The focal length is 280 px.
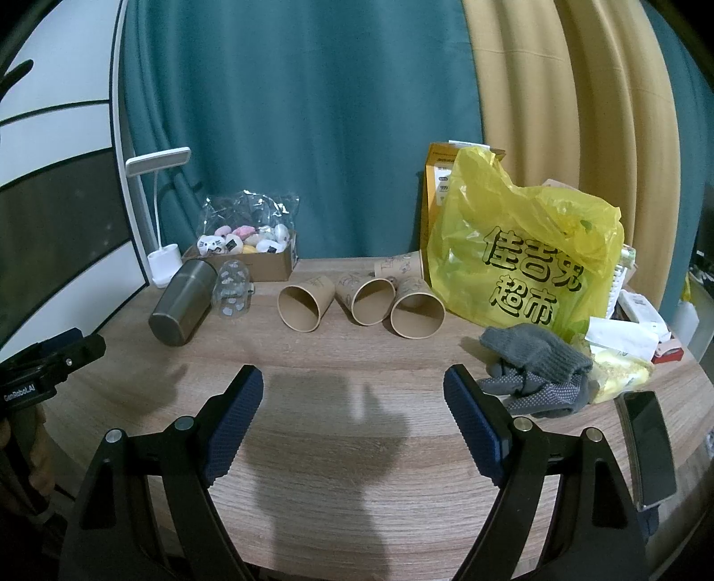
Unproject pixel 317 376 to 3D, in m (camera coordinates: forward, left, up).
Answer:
(0.324, 0.043, -0.101)

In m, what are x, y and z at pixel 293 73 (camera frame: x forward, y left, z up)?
(0.427, 0.122, 0.453)

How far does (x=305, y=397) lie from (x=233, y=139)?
1.756 ft

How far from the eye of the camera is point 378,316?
41.3 centimetres

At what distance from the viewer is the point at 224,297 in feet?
1.451

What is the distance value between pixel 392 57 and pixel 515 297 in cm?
49.0

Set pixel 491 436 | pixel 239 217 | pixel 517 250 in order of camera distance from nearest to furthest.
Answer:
pixel 491 436 < pixel 517 250 < pixel 239 217

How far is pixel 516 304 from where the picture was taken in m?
0.340

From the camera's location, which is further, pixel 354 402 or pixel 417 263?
pixel 417 263

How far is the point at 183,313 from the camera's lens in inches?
14.32

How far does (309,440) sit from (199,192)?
0.597m

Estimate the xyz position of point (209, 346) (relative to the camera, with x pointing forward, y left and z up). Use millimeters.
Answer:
(374, 218, -82)

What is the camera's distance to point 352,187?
55.6cm

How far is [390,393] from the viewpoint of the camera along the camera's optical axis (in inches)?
11.56

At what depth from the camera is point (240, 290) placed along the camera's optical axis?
17.31 inches

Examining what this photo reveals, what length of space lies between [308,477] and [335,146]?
566 millimetres

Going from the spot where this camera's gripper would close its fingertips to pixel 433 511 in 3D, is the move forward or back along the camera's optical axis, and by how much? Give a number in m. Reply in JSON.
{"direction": "forward", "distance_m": 0.041}

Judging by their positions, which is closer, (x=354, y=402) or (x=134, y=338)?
(x=354, y=402)

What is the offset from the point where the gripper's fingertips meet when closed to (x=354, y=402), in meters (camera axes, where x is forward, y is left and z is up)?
(0.157, -0.001, -0.084)

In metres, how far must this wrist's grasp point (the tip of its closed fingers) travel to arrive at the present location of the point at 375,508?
0.154

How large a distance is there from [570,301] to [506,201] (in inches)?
6.18

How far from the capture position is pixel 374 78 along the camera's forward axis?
1.366 ft

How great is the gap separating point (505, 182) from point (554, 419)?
28.7 cm

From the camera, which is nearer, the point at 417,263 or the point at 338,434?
the point at 338,434

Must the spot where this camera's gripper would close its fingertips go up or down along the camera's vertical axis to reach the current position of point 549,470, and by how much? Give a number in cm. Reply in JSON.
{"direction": "down", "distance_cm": 1.8}

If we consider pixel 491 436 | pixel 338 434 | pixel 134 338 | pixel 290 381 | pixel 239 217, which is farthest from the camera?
pixel 239 217

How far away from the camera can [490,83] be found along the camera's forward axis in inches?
15.63
